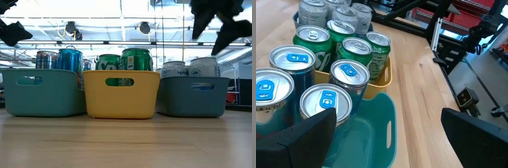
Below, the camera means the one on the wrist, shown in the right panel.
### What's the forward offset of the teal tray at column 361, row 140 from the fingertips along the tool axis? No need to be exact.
Roughly 15 cm.

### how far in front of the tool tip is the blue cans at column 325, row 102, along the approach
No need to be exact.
About 5 cm along the axis.

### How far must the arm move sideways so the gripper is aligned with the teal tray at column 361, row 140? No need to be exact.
My estimate is 4 cm left.

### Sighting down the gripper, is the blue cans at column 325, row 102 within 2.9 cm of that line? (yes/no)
No

